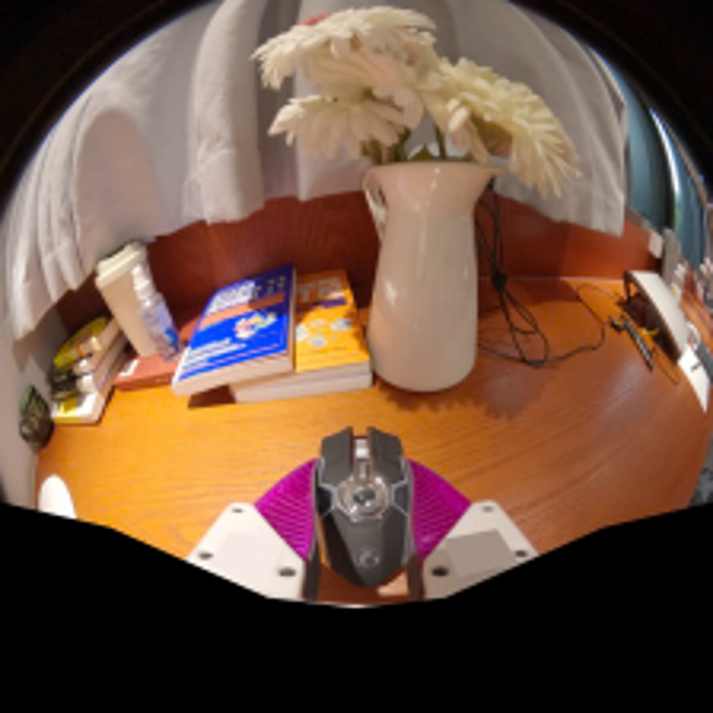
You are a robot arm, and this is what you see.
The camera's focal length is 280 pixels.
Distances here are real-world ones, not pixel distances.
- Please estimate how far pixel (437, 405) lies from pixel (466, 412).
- 31 mm
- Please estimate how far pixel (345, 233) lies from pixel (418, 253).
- 222 mm
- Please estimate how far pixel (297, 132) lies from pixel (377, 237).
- 280 mm
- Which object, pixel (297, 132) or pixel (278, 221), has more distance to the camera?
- Pixel (278, 221), it's more distant.
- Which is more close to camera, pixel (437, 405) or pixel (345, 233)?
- It's pixel (437, 405).
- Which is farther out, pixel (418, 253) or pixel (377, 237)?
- I think pixel (377, 237).
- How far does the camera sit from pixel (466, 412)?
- It's roughly 263 mm from the lens.
